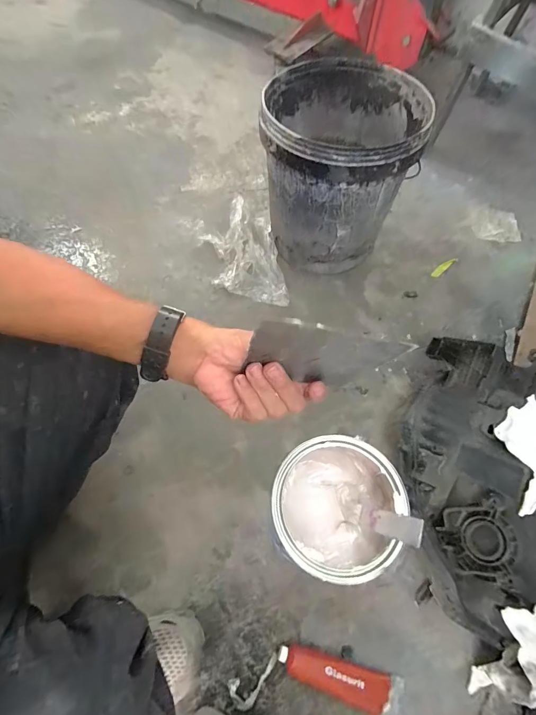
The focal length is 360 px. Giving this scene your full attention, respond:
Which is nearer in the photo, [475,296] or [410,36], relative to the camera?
[475,296]

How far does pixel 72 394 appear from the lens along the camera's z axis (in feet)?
1.206

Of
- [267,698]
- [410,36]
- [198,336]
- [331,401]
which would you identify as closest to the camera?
[198,336]

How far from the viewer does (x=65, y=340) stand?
1.043 ft

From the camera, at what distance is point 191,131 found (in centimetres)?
111.8

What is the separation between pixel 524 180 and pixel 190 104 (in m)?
1.105

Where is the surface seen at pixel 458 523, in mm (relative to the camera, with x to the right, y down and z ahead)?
(281, 244, 523)

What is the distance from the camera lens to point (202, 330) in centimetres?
32.8

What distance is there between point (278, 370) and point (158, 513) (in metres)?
0.430

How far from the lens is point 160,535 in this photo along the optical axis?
0.584 metres

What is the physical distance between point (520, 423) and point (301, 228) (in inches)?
20.81

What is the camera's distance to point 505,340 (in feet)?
2.466

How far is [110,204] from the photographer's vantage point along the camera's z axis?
1.027 m

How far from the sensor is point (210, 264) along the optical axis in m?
0.860

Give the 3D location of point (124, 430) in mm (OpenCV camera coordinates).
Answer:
(-268, 137, 663)

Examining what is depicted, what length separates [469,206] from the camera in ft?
3.112

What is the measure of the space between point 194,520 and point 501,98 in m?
1.522

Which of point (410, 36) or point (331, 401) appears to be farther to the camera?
point (410, 36)

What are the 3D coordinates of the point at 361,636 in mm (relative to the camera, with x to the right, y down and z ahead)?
(139, 415, 527)

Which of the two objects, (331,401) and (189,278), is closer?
(331,401)

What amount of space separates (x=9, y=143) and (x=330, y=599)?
4.527 feet

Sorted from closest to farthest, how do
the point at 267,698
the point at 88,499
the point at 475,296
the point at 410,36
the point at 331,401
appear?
the point at 267,698, the point at 88,499, the point at 331,401, the point at 475,296, the point at 410,36

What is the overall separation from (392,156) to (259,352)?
46.8 centimetres
